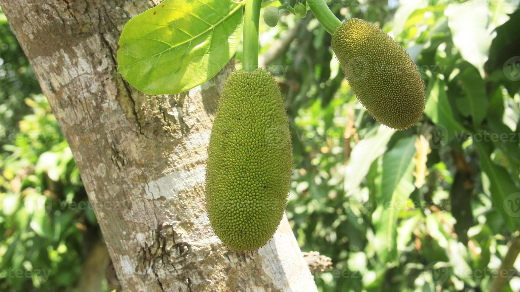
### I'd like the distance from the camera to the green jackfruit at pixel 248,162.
Along the camera's viewing axis, the green jackfruit at pixel 248,162 is 22.0 in out.

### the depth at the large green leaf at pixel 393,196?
The large green leaf at pixel 393,196 has a depth from the camera of 39.4 in.

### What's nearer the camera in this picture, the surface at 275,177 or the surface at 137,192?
Comparing the surface at 275,177 and the surface at 137,192, the smaller distance from the camera belongs to the surface at 275,177.

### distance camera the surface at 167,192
The surface at 167,192 has a depth from the camera of 26.2 in.

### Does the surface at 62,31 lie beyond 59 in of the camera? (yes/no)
No.

